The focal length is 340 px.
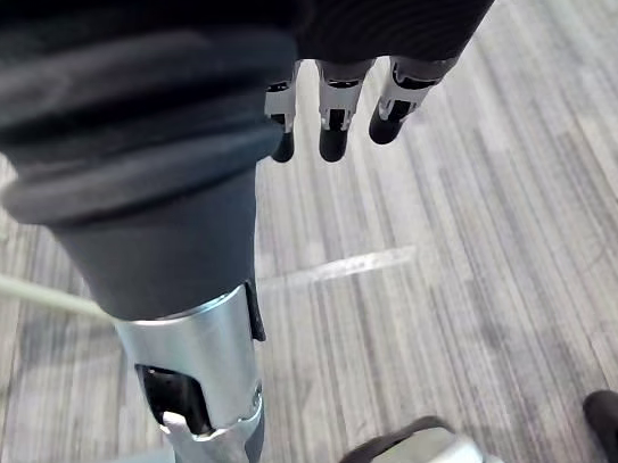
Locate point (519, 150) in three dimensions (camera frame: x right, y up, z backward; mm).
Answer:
(384, 148, -661)

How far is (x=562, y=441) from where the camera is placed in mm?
495

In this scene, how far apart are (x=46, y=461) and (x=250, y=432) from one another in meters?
0.778

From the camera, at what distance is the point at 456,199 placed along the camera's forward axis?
640 millimetres

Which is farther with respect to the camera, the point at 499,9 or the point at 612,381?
the point at 499,9

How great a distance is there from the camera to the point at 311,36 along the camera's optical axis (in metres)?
0.070

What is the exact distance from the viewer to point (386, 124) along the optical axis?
17.1 centimetres

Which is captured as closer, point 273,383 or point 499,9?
point 273,383

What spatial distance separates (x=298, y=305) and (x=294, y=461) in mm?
241

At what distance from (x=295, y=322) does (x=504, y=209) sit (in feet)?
1.358

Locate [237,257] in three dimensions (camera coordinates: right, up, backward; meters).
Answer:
(-0.013, -0.005, -0.061)

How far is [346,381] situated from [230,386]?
0.533m

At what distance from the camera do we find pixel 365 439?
1.703 feet

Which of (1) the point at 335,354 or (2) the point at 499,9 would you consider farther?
(2) the point at 499,9

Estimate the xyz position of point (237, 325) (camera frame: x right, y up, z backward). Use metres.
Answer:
(-0.014, -0.018, -0.066)

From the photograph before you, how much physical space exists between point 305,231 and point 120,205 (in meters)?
0.625

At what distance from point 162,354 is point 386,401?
0.548 metres

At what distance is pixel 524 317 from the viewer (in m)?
0.561

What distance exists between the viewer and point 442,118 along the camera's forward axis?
713mm

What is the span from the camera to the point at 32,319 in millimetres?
735

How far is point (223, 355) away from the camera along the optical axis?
0.065 meters
